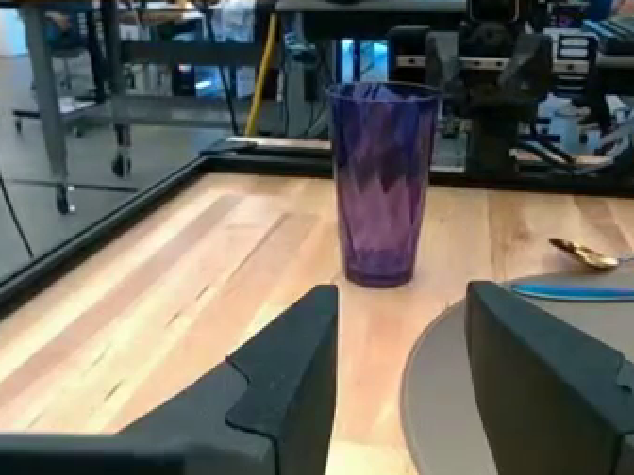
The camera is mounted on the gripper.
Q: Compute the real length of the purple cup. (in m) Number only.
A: 0.171
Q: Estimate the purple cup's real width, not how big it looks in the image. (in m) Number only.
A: 0.072
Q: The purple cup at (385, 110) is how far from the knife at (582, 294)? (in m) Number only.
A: 0.222
